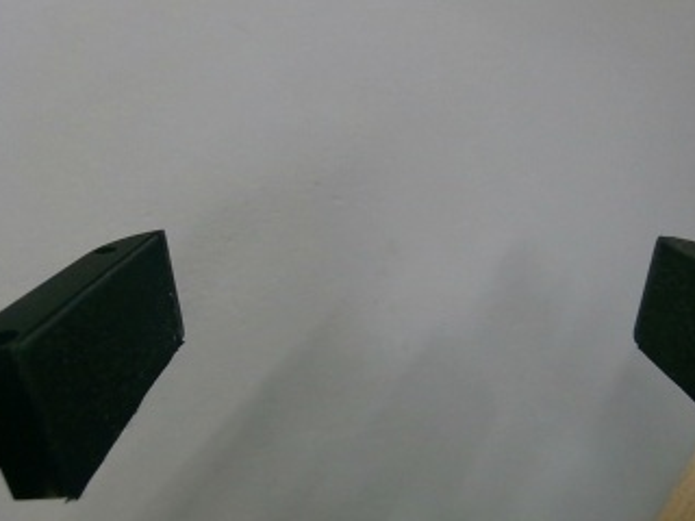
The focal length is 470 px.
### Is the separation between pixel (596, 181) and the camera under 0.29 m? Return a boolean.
true

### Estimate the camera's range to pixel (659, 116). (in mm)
Close to 164 mm.

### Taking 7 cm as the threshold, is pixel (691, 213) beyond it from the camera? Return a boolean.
true

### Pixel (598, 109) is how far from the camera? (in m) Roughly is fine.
0.17 m, roughly.

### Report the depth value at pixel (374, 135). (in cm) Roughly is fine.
17 cm or so.

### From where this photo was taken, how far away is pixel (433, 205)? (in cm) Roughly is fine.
15 cm from the camera.

